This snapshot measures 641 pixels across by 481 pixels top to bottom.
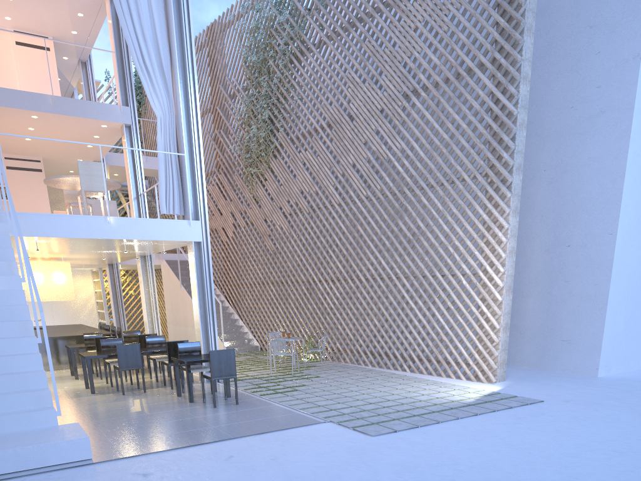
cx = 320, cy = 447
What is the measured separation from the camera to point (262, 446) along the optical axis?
2.84 metres

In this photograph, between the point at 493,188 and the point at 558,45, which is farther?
the point at 558,45

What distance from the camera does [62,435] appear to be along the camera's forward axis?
2.65 m

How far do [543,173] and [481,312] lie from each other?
154 centimetres

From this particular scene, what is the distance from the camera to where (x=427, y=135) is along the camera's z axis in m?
4.52

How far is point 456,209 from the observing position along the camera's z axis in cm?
439

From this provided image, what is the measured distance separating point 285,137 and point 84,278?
4.88m

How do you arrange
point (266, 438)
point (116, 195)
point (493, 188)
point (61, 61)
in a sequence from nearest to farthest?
point (266, 438)
point (493, 188)
point (61, 61)
point (116, 195)

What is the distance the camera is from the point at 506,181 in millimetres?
4081

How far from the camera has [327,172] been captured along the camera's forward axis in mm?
5520

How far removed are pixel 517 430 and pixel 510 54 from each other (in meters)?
2.98

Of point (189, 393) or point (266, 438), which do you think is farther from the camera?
point (189, 393)

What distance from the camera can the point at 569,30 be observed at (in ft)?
14.3

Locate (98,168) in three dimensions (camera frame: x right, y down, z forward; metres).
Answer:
(-1.74, -2.19, 4.04)

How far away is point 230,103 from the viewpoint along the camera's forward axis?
6637 mm

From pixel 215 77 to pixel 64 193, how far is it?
3.54m

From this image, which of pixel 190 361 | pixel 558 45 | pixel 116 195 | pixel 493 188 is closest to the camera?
pixel 190 361

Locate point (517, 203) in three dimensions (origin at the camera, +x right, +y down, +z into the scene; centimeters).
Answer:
(158, -196, 414)

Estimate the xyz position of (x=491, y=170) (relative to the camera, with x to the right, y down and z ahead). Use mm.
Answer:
(1351, -2193, 4079)

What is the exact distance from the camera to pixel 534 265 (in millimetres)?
5013

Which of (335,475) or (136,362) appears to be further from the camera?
(136,362)

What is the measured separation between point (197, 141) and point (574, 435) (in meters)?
3.73

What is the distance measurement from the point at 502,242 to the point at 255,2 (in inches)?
169
